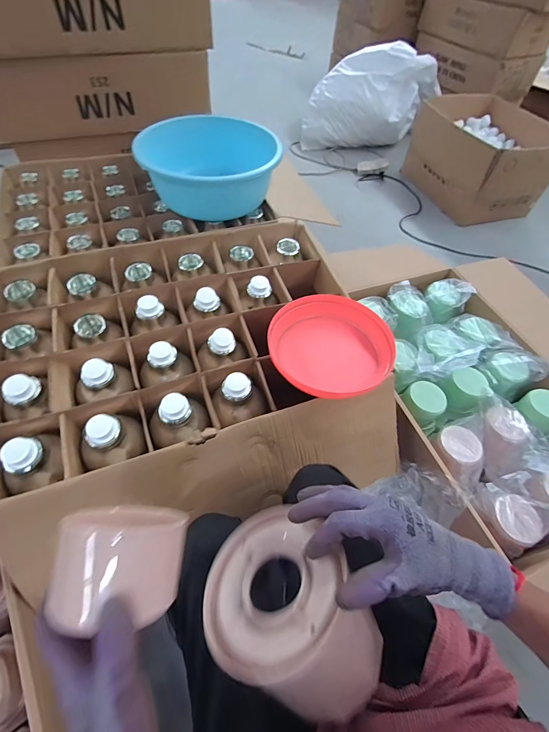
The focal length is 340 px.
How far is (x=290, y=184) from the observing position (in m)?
1.06

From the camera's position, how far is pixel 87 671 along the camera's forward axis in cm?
22.9

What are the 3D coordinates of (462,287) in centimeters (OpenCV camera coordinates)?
(54.5, -22.8, 98.8)

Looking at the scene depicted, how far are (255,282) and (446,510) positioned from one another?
59.1 cm

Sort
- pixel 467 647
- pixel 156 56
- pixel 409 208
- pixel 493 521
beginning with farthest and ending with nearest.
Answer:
pixel 409 208 → pixel 156 56 → pixel 493 521 → pixel 467 647

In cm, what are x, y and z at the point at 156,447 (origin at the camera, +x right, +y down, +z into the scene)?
(-21.0, 14.4, 60.3)

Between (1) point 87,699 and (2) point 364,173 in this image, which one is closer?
(1) point 87,699

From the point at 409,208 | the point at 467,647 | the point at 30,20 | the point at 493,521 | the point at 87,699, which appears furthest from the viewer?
the point at 409,208

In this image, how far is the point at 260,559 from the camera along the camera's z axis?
0.34m

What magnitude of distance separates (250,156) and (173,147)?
198mm

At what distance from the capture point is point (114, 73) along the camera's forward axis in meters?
1.00

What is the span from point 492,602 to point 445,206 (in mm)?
1891

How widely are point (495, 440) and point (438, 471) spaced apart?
187mm

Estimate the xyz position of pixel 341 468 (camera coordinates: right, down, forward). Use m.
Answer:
(0.130, 0.198, 0.656)

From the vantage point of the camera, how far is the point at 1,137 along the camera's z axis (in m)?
1.00

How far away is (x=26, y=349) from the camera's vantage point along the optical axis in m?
0.63

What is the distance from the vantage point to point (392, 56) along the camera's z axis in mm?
1789

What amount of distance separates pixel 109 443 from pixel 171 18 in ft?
3.84

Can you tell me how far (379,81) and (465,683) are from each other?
8.112 feet

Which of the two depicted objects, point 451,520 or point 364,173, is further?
point 364,173

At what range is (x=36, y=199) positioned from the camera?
0.91 metres

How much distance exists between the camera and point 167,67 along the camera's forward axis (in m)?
1.04

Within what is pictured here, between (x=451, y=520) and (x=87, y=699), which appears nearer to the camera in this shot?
(x=87, y=699)
